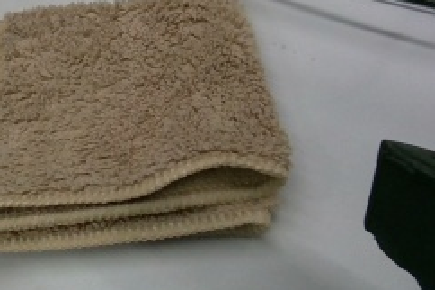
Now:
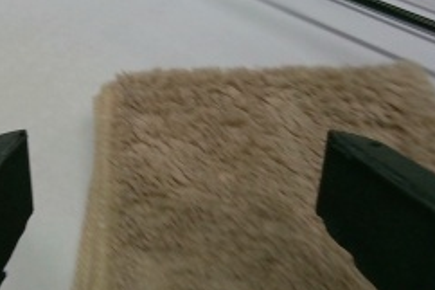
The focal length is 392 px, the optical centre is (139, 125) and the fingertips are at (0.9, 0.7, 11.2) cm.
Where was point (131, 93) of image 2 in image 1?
[15, 23]
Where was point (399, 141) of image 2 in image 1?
[203, 28]
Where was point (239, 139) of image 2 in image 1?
[89, 42]
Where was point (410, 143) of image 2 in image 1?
[209, 27]
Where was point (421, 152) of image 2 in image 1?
[215, 32]
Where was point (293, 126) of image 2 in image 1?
[134, 33]
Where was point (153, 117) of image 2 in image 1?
[31, 39]
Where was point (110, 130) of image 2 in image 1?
out of view
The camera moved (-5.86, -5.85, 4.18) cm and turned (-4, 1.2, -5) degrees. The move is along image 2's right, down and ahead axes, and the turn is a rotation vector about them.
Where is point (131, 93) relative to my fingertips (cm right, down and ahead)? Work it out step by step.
Same point in image 1: (15, 23)
Lens distortion: small
Corrected for the turn = (15, 23) rotated by (4, -1.2, 5) degrees = (14, -19)
Shift in x = 14 - 131 = -117 px
Pixels from centre = 14 - 139 = -125 px
Depth = (focal length * move right - pixels from centre * move ahead) / shift = (392 * (-5.86) - (-125) * 4.18) / (-117) = (-2297.12 - (-522.5)) / (-117) = -1774.62 / (-117) = 15.2 cm
Right of the camera = (x - centre x) * depth / focal length = (131 - 139) * 15.2 / 392 = -0.3 cm
Down from the camera = (y - centre y) * depth / focal length = (93 - 125) * 15.2 / 392 = -1.2 cm
Offset = (right, down, depth) - fingertips = (-0.3, -1.2, 15.2) - (0.9, 0.7, 11.2) = (-1.2, -1.9, 4.0) cm
Would closing now pinch that exact spot? no
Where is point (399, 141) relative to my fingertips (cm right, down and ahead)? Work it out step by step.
Same point in image 1: (203, 28)
Lens distortion: small
Corrected for the turn = (203, 28) rotated by (4, -1.2, 5) degrees = (205, 5)
Shift in x = 205 - 399 = -194 px
Pixels from centre = 205 - 139 = 66 px
Depth = (focal length * move right - pixels from centre * move ahead) / shift = (392 * (-5.86) - 66 * 4.18) / (-194) = (-2297.12 - 275.88) / (-194) = -2573 / (-194) = 13.3 cm
Right of the camera = (x - centre x) * depth / focal length = (399 - 139) * 13.3 / 392 = 8.8 cm
Down from the camera = (y - centre y) * depth / focal length = (141 - 125) * 13.3 / 392 = 0.5 cm
Offset = (right, down, depth) - fingertips = (8.8, 0.5, 13.3) - (0.9, 0.7, 11.2) = (7.9, -0.2, 2.1) cm
Would closing now pinch that exact spot? no
